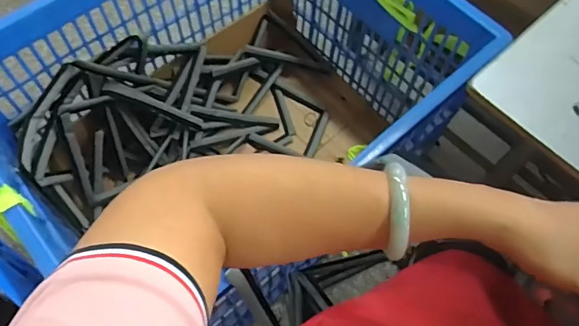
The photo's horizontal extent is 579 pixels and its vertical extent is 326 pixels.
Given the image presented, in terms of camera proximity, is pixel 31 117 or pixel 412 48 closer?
pixel 31 117

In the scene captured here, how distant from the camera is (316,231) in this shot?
0.315 meters

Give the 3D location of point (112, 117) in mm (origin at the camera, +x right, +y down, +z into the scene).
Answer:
(-408, -106, 1072)

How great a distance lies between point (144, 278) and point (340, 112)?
1088mm

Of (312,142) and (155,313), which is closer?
(155,313)

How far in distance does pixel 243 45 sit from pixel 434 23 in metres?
0.522

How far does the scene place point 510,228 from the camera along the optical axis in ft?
1.018

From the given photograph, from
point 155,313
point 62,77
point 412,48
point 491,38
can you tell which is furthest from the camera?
point 412,48

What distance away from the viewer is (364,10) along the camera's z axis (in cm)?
105.3

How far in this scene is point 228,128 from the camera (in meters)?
1.234

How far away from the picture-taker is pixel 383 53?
3.564ft

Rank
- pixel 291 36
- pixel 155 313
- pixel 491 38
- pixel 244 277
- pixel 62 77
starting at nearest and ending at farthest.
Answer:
pixel 155 313, pixel 244 277, pixel 491 38, pixel 62 77, pixel 291 36

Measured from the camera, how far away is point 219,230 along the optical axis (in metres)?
0.289

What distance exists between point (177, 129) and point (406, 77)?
563 mm

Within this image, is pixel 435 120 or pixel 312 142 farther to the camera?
pixel 312 142

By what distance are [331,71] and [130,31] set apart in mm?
564

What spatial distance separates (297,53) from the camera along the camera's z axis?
4.344 feet

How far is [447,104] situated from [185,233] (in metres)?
0.796

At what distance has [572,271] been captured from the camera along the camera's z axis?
31.1 centimetres

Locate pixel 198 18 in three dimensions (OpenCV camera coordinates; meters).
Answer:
(-0.218, -0.345, 1.112)

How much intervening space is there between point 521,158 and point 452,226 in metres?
0.404

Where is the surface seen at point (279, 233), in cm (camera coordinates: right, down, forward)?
(-0.6, 4.7, 30.8)

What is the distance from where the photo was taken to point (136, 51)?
0.994 metres
